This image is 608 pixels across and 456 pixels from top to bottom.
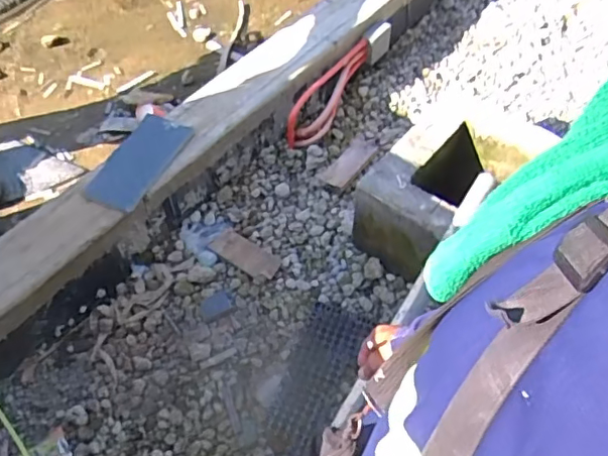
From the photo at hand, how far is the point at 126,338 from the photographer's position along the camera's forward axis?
158.5 centimetres

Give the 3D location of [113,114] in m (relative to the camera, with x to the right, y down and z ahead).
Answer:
(-0.685, -0.408, 2.042)

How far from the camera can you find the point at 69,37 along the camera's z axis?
2371 mm

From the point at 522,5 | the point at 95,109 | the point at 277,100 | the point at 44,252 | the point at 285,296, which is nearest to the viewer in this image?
the point at 44,252

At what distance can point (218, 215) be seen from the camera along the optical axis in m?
1.819

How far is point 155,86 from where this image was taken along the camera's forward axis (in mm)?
2166

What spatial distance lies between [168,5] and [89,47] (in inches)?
16.40

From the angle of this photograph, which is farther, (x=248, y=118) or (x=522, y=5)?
(x=522, y=5)

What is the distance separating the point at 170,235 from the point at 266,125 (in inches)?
19.30

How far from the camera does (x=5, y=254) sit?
147.1 centimetres

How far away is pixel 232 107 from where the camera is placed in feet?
5.968

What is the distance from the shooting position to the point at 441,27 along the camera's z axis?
242.9 cm

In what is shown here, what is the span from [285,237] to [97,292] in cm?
57.9

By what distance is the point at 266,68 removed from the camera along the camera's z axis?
1.929 metres

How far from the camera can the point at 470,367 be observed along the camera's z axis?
30.7 centimetres

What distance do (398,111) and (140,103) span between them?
3.123 ft

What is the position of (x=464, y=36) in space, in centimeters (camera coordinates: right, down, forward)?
(68.7, -81.8, 243.4)

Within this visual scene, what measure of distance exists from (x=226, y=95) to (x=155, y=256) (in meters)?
0.569

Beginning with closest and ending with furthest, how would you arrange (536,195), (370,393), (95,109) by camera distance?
1. (536,195)
2. (370,393)
3. (95,109)

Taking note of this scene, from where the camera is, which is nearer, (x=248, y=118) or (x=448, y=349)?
(x=448, y=349)

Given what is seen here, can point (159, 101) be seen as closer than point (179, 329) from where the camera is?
No

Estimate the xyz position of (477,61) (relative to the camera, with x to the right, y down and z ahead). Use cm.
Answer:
(71.3, -68.6, 233.8)

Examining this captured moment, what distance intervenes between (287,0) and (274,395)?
1822mm
